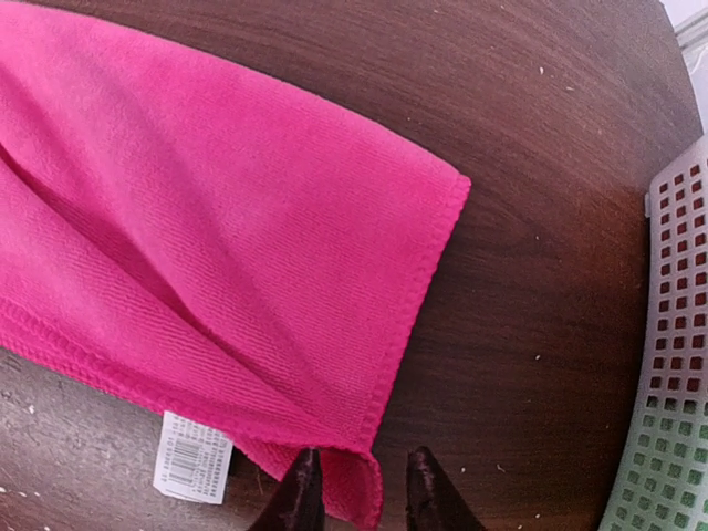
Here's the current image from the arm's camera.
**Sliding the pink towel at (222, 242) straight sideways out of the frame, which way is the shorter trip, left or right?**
left

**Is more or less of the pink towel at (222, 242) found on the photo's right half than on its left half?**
less

